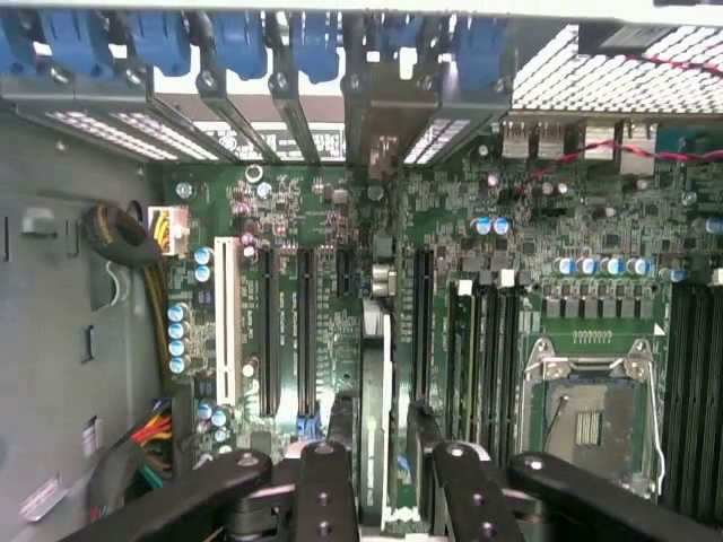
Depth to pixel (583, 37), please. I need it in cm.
10.1 centimetres
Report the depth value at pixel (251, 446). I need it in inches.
9.6 inches
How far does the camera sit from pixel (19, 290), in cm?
14.1 centimetres
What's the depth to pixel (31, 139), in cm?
14.4 centimetres
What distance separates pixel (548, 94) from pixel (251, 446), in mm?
224 millimetres
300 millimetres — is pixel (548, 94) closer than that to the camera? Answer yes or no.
Yes
